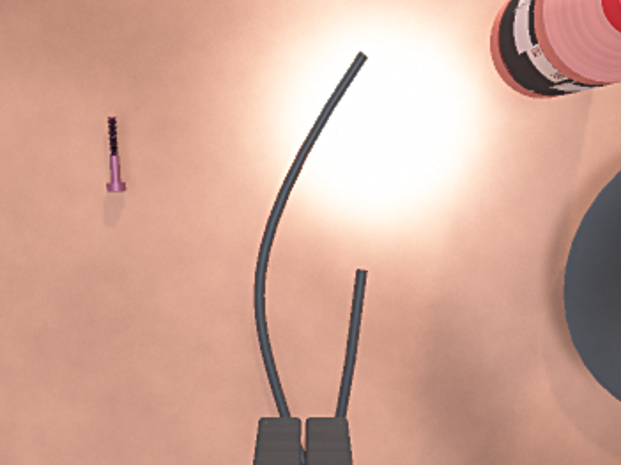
From the camera, how far is the bolt located at (114, 160), in centimetres? -> 33.3
distance from camera to the bottle located at (600, 13), in centimetres? -> 23.6
From where this photo was taken, how far away is the spot at (381, 142), in centimetres? -> 33.8
Measure the straight-line distance from the bottle located at (600, 13) to the bolt located at (114, 160). Answer in centimetres. -> 22.5
How far back from the lens is the spot at (535, 244), in centimetres? -> 34.3
